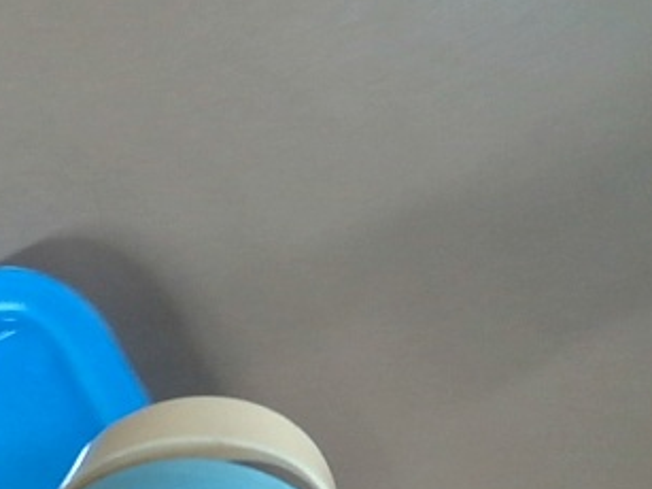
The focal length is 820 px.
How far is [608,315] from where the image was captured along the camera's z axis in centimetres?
29.4

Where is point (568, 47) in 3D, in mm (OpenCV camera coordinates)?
(80, -65, 283)

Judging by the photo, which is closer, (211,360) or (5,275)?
(5,275)

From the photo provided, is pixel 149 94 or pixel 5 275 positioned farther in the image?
pixel 149 94

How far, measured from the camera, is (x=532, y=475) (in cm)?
29.9

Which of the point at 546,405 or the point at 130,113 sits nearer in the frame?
the point at 130,113

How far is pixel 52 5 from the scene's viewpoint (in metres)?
0.267

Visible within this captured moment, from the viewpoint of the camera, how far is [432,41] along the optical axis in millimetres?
279

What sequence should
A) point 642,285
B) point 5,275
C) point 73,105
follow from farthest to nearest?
point 642,285, point 73,105, point 5,275

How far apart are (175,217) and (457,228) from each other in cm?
9.6

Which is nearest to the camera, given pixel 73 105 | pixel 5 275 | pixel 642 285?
pixel 5 275

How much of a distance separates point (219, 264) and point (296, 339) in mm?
37

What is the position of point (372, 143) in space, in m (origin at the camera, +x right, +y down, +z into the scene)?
(0.015, -0.034, 0.281)

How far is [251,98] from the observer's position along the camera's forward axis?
276 mm

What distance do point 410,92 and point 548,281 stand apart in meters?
0.081

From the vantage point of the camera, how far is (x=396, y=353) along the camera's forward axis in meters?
0.290

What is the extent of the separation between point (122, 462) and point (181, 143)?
0.543 ft

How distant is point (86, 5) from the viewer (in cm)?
26.8

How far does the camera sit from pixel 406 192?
28.4 cm

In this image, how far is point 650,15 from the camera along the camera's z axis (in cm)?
28.3

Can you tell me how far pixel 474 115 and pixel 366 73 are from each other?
0.039 metres

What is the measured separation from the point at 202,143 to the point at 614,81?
0.139 m

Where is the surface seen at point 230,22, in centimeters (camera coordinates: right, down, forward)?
(-3.2, -7.4, 27.2)
